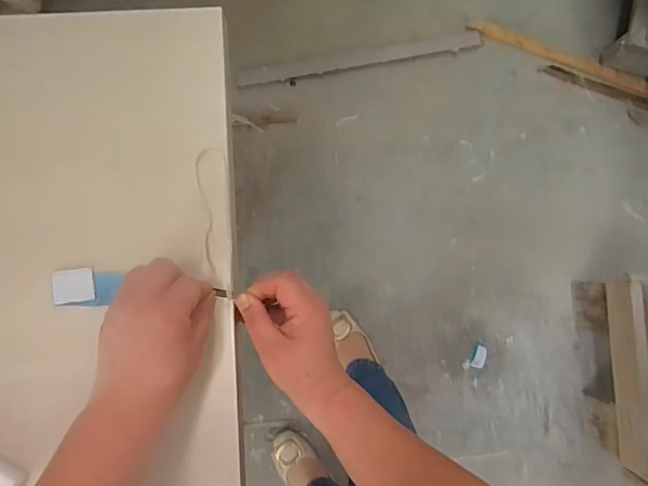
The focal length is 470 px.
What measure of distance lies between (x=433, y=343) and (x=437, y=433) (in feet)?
0.709

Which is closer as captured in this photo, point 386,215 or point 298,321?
point 298,321

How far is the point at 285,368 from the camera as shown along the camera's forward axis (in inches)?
15.90

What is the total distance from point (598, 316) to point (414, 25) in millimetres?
871

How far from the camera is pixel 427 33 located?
125.8cm

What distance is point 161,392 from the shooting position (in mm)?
345

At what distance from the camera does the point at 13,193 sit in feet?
1.456

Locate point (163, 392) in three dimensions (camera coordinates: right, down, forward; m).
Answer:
(-0.117, 0.109, 0.346)

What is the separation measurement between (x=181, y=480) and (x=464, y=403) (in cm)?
94.0

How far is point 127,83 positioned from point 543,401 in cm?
119.0

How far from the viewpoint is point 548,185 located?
1191 millimetres

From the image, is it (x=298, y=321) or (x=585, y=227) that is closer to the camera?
(x=298, y=321)

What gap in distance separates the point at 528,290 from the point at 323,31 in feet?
2.826

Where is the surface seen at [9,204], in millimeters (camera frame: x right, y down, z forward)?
(-294, -37, 442)

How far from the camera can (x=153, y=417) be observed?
0.342m

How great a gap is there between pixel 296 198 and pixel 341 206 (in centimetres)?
11.9

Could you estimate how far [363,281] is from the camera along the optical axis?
1.204 m

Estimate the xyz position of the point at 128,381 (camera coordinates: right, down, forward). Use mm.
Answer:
(-138, 98, 337)

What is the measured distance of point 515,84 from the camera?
1.201m

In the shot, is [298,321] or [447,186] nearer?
[298,321]

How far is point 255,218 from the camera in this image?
3.959 ft
